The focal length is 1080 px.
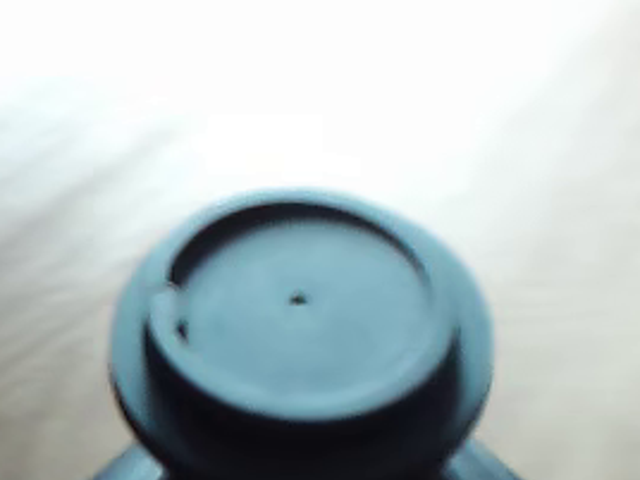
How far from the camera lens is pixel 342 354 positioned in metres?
0.095

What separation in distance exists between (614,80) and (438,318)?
0.337 m

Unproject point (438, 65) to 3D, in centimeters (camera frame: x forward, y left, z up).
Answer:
(41.5, -4.5, 6.7)

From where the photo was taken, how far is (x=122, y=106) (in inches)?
15.56

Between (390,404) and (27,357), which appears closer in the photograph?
(390,404)

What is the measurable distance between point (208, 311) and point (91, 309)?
0.240m

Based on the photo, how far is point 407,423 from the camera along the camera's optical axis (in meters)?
0.094

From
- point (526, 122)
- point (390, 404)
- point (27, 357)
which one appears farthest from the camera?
point (526, 122)

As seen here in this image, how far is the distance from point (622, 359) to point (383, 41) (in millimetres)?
163

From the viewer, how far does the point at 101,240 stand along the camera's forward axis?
0.350m

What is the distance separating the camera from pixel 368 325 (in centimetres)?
9.7

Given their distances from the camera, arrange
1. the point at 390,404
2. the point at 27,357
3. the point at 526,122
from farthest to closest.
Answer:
the point at 526,122 > the point at 27,357 > the point at 390,404

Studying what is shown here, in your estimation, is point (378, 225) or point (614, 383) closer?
point (378, 225)

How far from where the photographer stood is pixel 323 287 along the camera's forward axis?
100 mm

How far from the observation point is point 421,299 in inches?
3.91

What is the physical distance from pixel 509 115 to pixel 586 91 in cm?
3.3

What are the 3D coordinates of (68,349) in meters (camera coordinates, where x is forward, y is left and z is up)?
(0.319, 0.075, -0.033)

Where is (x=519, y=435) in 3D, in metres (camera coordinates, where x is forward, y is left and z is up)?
(0.305, -0.054, -0.054)

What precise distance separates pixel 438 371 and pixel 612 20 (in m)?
0.372

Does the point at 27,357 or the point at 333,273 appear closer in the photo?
the point at 333,273

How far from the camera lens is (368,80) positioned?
0.408 meters

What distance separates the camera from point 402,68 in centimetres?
41.3

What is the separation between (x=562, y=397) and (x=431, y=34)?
0.171 metres
